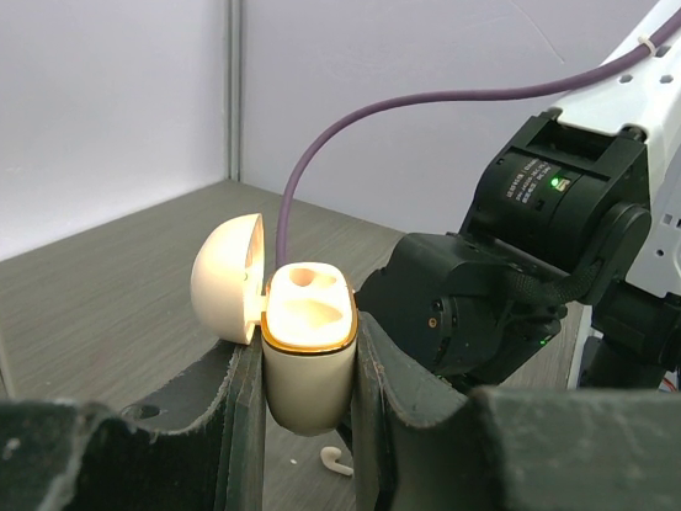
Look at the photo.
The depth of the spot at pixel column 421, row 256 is 22.1 cm.
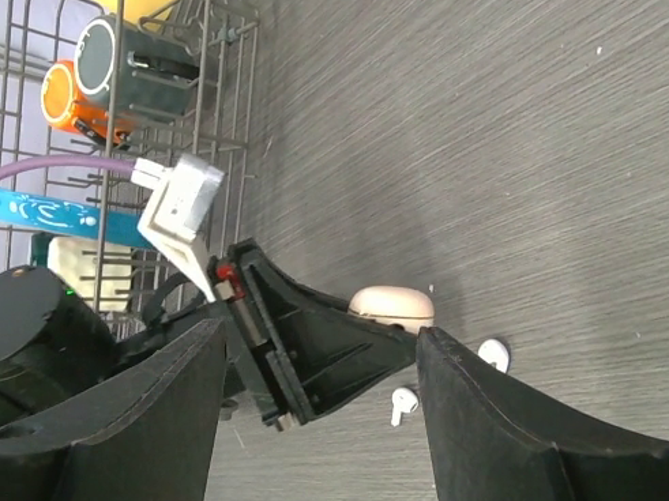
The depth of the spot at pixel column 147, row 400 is 9.0 cm.
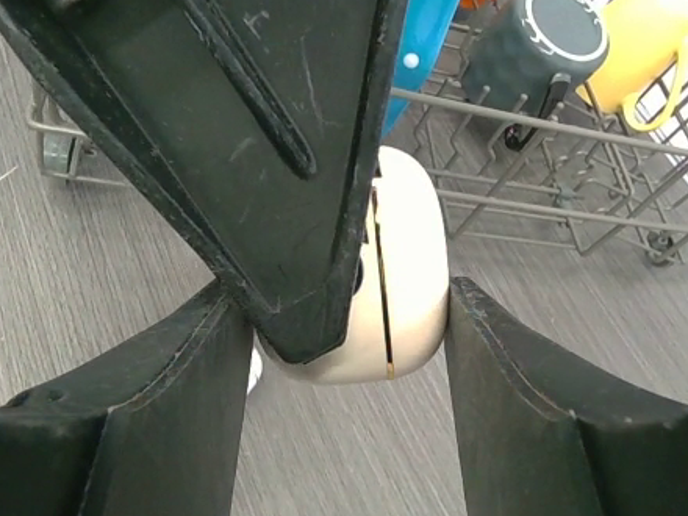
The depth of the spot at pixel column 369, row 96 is 9.6 cm.
